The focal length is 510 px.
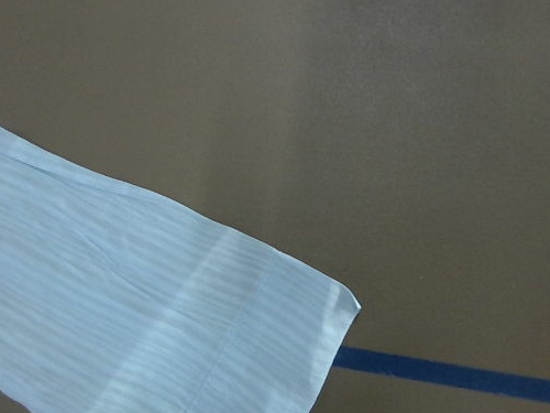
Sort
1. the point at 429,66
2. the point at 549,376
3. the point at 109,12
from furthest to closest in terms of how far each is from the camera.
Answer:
1. the point at 109,12
2. the point at 429,66
3. the point at 549,376

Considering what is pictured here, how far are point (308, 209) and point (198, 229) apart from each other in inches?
2.17

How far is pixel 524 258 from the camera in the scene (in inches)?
9.09

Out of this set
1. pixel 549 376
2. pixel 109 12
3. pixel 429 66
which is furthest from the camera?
pixel 109 12

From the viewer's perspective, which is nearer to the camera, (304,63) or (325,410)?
(325,410)

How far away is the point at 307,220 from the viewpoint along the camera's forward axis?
0.247m

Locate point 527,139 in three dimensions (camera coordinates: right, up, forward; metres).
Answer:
(0.121, 0.032, 0.239)

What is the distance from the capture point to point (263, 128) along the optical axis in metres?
0.257

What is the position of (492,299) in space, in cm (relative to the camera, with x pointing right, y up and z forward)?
(10.0, -4.3, 23.0)

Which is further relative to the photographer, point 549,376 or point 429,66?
point 429,66

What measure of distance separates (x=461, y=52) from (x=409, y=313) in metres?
0.131

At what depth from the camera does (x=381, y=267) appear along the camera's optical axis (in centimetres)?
23.9

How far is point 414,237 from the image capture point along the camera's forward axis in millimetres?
239

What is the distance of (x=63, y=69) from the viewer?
0.907 ft

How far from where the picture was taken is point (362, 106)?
252 mm

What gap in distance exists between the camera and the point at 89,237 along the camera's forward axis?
26.0 cm

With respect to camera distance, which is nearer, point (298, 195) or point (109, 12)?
point (298, 195)

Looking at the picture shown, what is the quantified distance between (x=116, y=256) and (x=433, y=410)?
0.167 metres

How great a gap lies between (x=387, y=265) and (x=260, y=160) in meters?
0.081

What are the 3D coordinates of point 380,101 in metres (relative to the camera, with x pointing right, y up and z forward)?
(0.052, 0.052, 0.251)

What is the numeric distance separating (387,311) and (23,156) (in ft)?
0.660

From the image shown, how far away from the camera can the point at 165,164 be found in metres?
0.261

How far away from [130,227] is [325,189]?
0.324 ft
